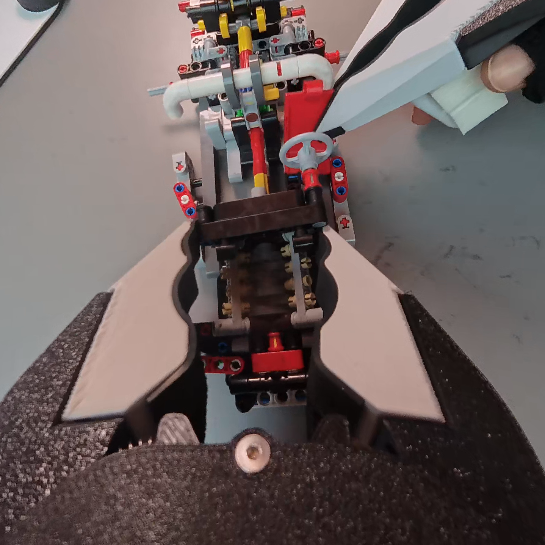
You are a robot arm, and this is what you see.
<question>Guess how far the spot at (202, 319) is from the lens. A rough figure will do. Don't use digits.</question>
<answer>Seventeen centimetres</answer>
<question>Measure the straight-line distance from the spot at (252, 263) to the spot at (131, 299). A rough figure will do. Don't use digits.</question>
<answer>Six centimetres</answer>
<question>Give the depth of the spot at (210, 353) relative to the camera. A rough figure will do. Don't use digits.</question>
<answer>Fourteen centimetres</answer>
<question>Given 5 centimetres, is the spot at (415, 55) nearer the camera than that?</question>
<answer>No</answer>
<question>How far into the scene is the spot at (131, 299), counting from the camera? A rough figure will do. Don't use digits.</question>
<answer>Nine centimetres</answer>
<question>Camera distance of the spot at (36, 323)? A rough figure will do. Don't use digits.</question>
<answer>Eighteen centimetres</answer>
